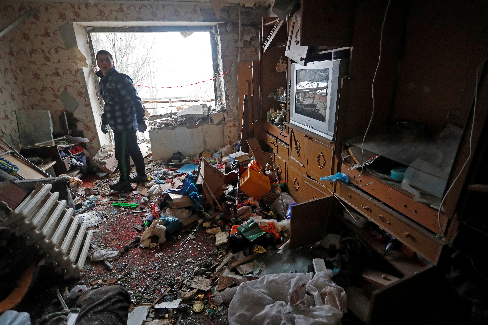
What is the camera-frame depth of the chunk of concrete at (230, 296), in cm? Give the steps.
Opposite edges: (235, 286), (226, 303)
True size parallel to the image plane: about 12.2 cm
Size in pixels = sqrt((235 - 226)^2 + (303 - 286)^2) = 19 px
Focal length: about 230 px
Distance from the camera = focal length * true size / size in pixels = 230 * 12.2 / 19 = 147.7 cm
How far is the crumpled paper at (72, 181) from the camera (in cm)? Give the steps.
Opposite edges: (59, 175), (82, 183)
True size parallel to the image plane: about 32.9 cm
Size in pixels = sqrt((82 - 59)^2 + (183 - 175)^2) = 24 px
Distance from the camera = focal length * true size / size in pixels = 230 * 32.9 / 24 = 315.3 cm
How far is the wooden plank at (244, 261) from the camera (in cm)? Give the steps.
Opposite edges: (228, 268), (259, 253)
True size parallel to the image plane: about 26.7 cm
Size in pixels = sqrt((259 - 228)^2 + (268 - 253)^2) = 34 px
Distance from the camera = focal length * true size / size in pixels = 230 * 26.7 / 34 = 180.6 cm
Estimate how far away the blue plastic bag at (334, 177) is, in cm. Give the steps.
Opposite edges: (320, 177), (348, 177)
True size parallel to the image plane: about 20.2 cm
Size in pixels = 348 - 320 = 28 px
Distance from the camera = focal length * true size / size in pixels = 230 * 20.2 / 28 = 165.9 cm
